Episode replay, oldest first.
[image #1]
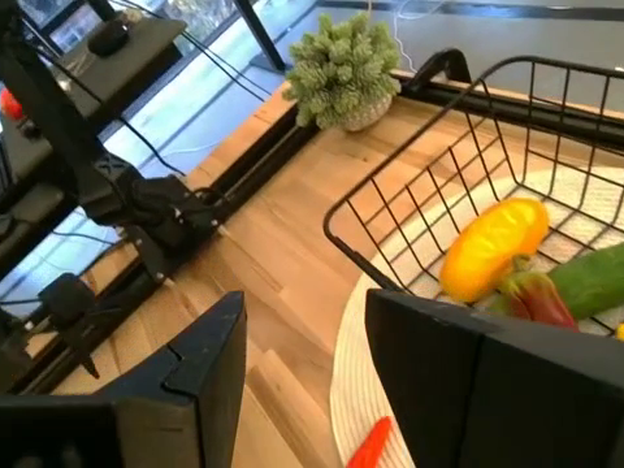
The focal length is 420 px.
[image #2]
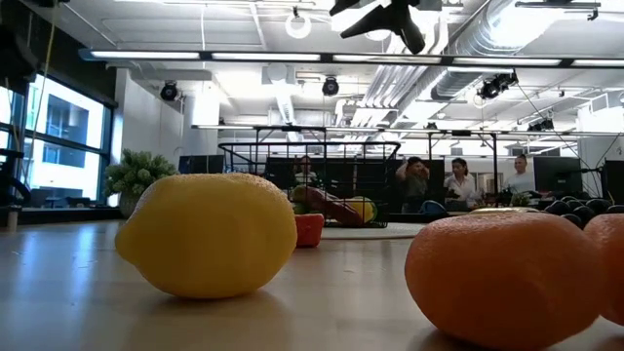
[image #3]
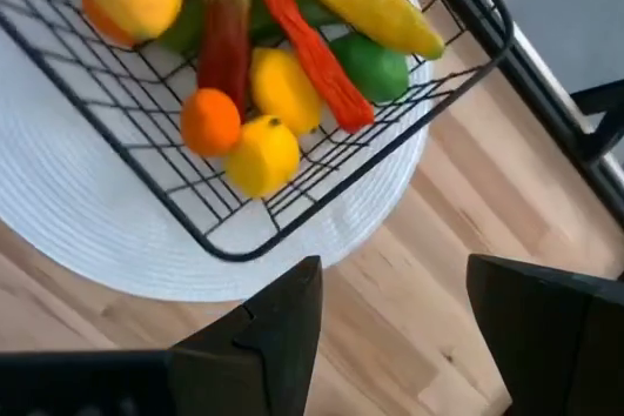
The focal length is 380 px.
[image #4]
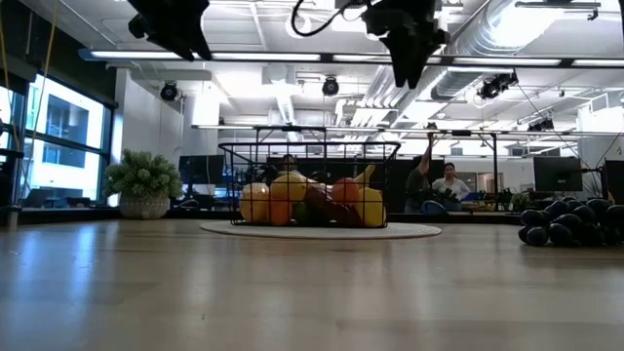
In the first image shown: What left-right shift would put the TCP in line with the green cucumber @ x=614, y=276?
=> right by 23.2 centimeters
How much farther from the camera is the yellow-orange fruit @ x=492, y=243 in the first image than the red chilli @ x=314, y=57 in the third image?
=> 6.2 centimeters
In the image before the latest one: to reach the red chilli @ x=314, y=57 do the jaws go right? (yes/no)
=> no
